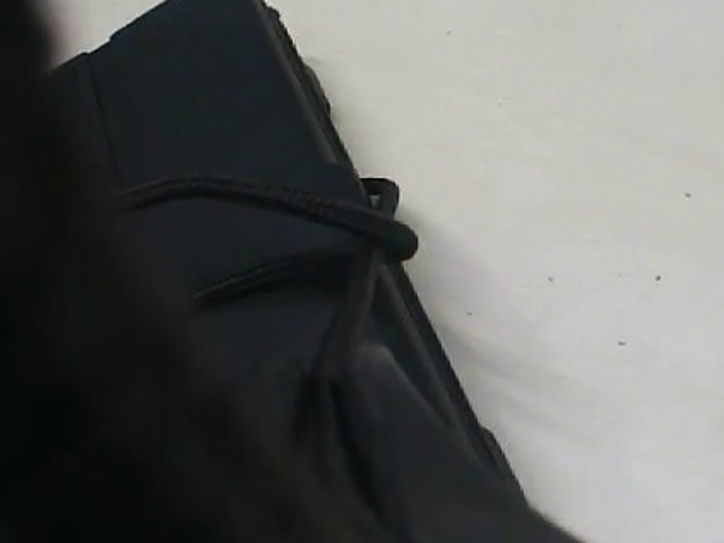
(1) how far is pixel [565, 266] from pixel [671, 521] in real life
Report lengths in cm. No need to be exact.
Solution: 9
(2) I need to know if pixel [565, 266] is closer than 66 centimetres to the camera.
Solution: Yep.
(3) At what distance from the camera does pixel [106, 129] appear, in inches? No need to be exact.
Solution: 12
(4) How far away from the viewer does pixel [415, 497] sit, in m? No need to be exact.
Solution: 0.08
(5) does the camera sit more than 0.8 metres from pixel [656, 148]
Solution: Nope.
